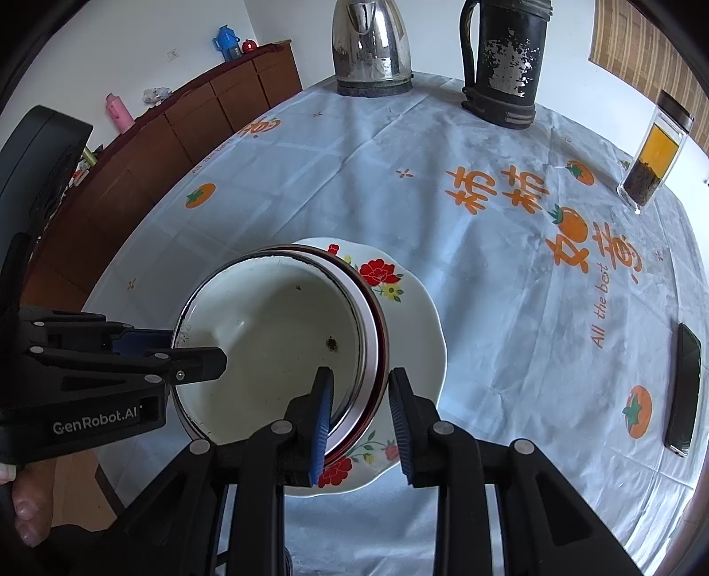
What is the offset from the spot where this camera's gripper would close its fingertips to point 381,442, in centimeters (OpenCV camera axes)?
(1.3, 4.3, 1.4)

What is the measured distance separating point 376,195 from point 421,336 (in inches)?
7.03

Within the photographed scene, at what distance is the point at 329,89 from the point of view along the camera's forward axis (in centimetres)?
46.0

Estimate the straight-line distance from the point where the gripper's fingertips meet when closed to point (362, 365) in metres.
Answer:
0.021

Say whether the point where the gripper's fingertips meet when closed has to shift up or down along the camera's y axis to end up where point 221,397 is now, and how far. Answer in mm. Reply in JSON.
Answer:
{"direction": "down", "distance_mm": 20}

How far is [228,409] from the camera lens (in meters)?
0.142

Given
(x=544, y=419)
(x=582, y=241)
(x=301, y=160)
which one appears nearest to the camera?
(x=544, y=419)

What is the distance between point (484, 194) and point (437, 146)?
108 mm

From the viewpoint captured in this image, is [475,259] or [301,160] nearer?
[475,259]

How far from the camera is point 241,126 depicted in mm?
1649

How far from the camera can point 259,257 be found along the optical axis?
0.141 meters

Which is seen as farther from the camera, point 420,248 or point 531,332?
point 420,248

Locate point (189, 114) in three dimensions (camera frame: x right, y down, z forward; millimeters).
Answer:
(-1129, -1283, 1233)

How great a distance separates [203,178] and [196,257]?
0.592 ft

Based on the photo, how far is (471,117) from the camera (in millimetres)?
350

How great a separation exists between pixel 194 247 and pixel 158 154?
1.718 meters

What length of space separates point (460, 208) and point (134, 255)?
1.481 ft

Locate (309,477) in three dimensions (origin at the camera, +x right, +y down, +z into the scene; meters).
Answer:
(-0.013, 0.047, 0.063)

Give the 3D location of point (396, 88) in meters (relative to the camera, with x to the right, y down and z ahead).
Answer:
(0.077, -0.421, 0.403)

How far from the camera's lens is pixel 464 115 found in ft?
1.156

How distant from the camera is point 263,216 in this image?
0.289m

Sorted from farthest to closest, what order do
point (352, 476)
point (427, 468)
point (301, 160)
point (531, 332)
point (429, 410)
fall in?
point (301, 160)
point (531, 332)
point (352, 476)
point (429, 410)
point (427, 468)

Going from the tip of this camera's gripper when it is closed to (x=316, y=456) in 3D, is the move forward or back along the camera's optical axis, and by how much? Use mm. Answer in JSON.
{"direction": "back", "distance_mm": 59}

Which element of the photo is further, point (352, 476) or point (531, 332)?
point (531, 332)

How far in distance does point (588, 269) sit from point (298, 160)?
1.254 ft

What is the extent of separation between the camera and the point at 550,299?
0.203 m

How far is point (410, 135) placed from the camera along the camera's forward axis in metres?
0.330
